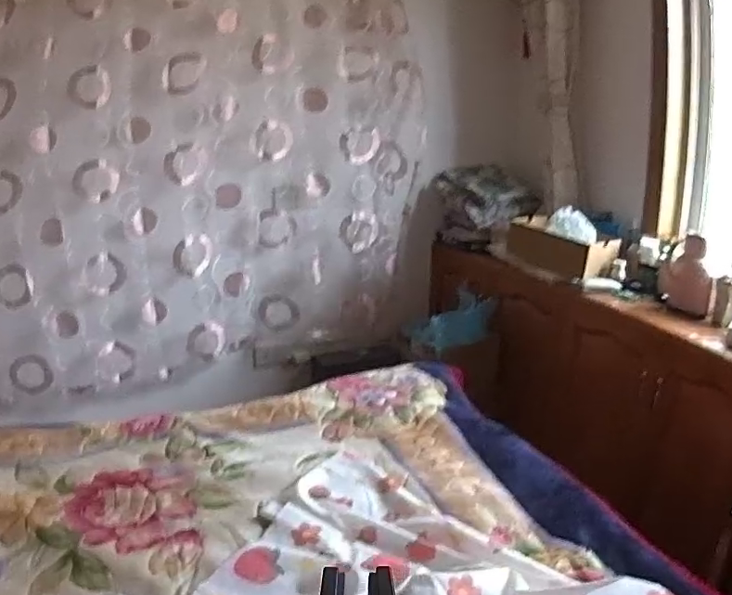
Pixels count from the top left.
the surface at [584, 412]/the bed at [136, 497] farther from lens:
The surface at [584, 412]
the surface at [459, 252] depth:
7.2 feet
the surface at [653, 7] depth value:
5.5 feet
the surface at [456, 211] depth from viewpoint:
7.4 feet
sensor-to-surface at [403, 214] distance:
7.3 feet
